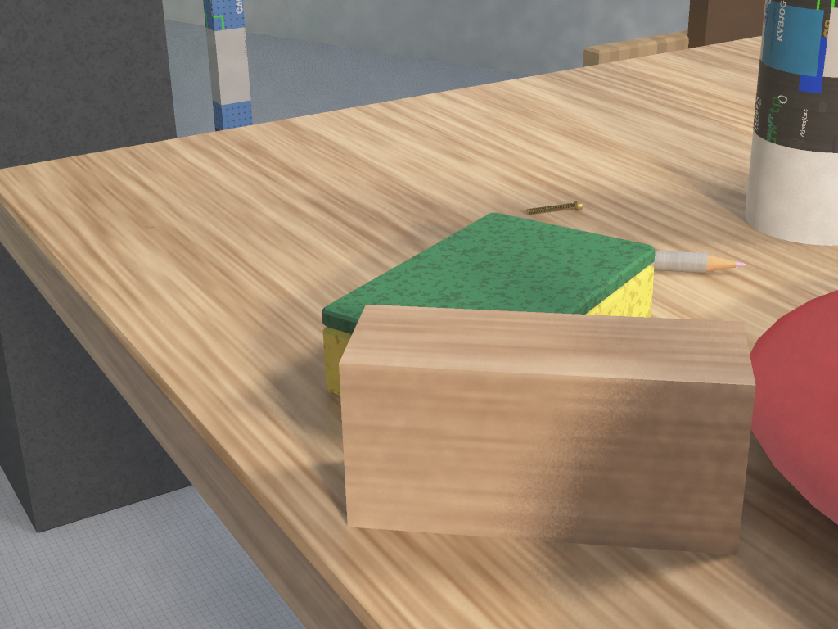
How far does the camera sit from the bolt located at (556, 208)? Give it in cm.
55.3
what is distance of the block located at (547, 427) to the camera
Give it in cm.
31.4
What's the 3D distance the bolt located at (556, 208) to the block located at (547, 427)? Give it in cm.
25.2
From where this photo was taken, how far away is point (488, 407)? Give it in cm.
31.4
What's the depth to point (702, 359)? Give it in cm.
31.4
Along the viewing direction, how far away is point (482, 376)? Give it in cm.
31.1
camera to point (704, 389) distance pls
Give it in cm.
30.3
